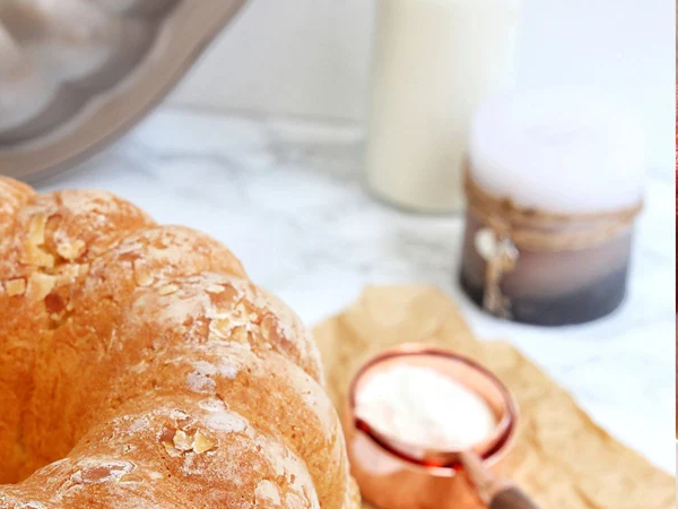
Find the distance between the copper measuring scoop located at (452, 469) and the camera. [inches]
29.2 in
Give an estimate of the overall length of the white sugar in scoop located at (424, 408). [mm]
56 mm
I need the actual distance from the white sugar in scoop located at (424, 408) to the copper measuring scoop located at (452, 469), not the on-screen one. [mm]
40 mm
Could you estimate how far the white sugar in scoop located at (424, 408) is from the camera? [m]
0.774 m
